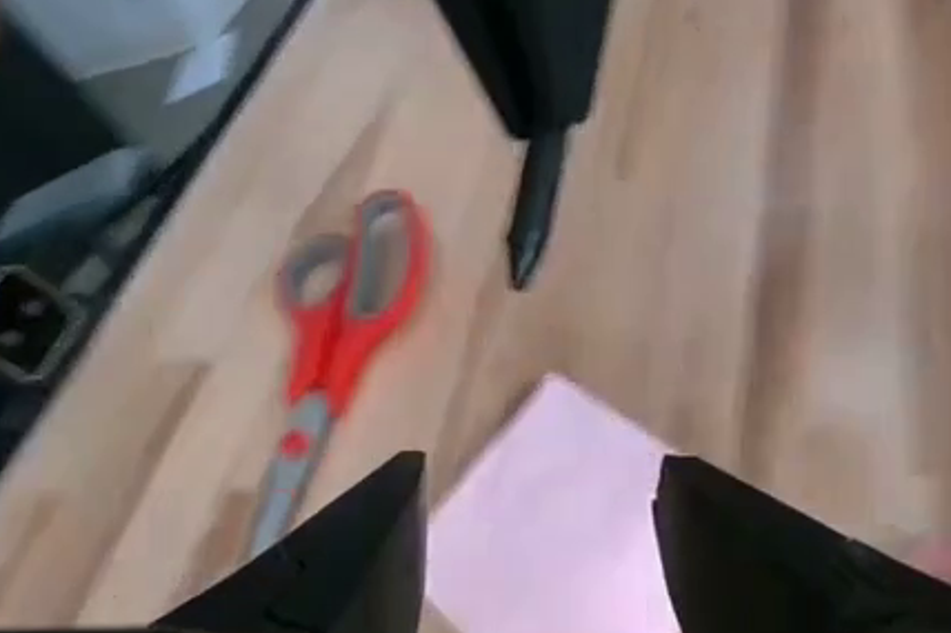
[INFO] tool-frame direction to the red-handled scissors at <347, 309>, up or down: down
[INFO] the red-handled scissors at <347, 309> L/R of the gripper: left
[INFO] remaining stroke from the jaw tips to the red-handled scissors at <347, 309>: 17.5 centimeters
